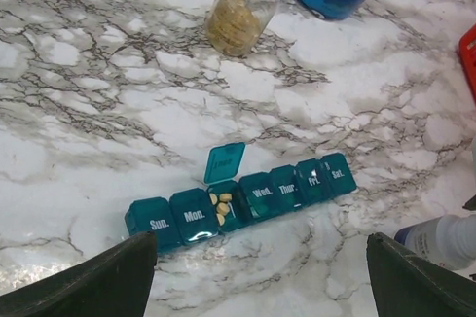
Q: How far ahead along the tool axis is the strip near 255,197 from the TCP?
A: Approximately 111 mm.
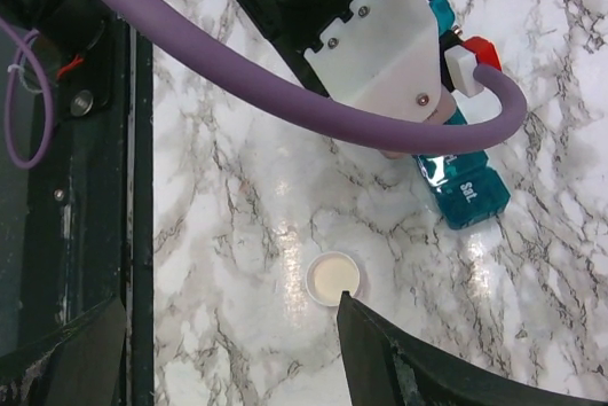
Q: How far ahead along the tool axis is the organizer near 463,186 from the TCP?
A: Approximately 138 mm.
